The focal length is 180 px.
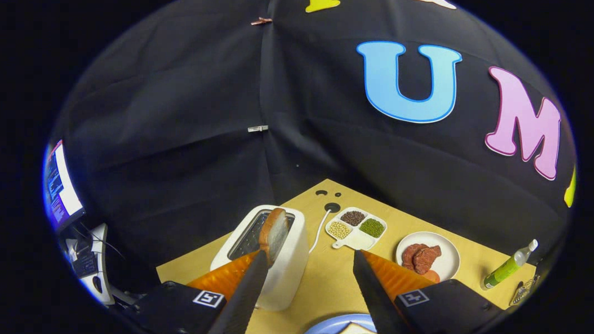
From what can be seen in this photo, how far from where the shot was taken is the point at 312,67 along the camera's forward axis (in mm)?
653

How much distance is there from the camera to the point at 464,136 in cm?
33.4

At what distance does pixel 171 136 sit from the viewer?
0.633 m

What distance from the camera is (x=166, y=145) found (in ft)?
2.046

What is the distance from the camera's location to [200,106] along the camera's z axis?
0.697 m

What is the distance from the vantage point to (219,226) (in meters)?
0.835

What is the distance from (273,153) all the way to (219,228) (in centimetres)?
53.7

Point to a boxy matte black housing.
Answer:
(175, 310)

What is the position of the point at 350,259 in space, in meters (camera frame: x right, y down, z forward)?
(0.131, 0.262, 0.384)

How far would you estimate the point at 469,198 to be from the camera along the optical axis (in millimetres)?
359

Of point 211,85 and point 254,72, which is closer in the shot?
point 211,85

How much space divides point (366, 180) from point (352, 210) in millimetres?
172

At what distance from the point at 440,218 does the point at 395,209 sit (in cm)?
17.4

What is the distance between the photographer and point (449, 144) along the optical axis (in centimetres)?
37.9

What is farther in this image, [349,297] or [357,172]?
[357,172]

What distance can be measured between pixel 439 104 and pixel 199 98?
0.898m

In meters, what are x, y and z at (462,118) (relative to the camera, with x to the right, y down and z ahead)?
(0.439, -0.171, 0.325)

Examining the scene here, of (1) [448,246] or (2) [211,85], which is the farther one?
(2) [211,85]

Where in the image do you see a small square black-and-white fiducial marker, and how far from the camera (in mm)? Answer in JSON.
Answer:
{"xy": [208, 298], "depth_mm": 58}
